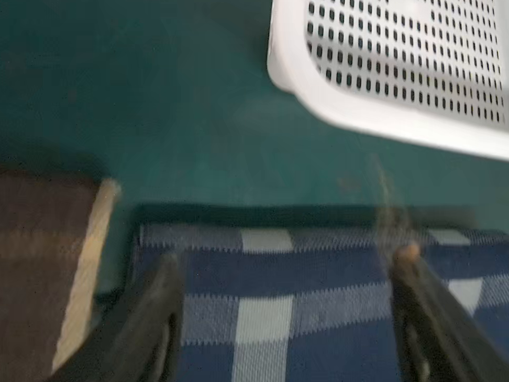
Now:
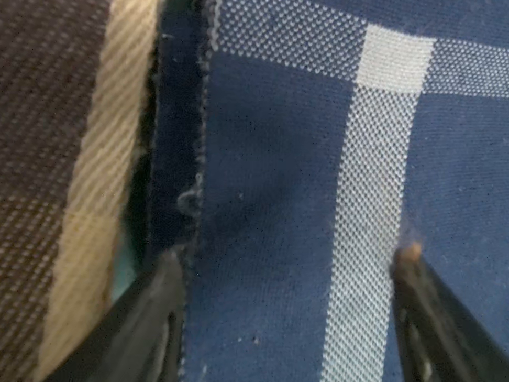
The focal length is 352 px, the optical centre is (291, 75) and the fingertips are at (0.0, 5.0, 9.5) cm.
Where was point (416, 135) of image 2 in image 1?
[291, 369]
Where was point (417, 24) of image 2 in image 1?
[278, 289]
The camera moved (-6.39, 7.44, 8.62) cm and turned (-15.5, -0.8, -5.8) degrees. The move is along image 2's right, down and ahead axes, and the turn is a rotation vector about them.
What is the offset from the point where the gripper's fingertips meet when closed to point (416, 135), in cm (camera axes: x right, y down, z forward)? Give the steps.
Match in image 1: (291, 369)
Lens distortion: small
With the camera's turn undone = (291, 369) rotated by (15.5, 0.8, 5.8) degrees = (275, 234)
Parallax in x = 275 - 416 = -141 px
Pixels from centre = 275 - 291 = -16 px
Depth = (focal length * move right - pixels from centre * move ahead) / parallax = (352 * (-6.39) - (-16) * 8.62) / (-141) = (-2249.28 - (-137.92)) / (-141) = -2111.36 / (-141) = 15.0 cm
Right of the camera ~ 5.4 cm
Down from the camera ~ 2.4 cm
Offset = (right, down, depth) - fingertips = (5.4, 2.4, 15.0) - (0.0, 5.0, 9.5) = (5.4, -2.6, 5.5) cm
Between the fingers? no
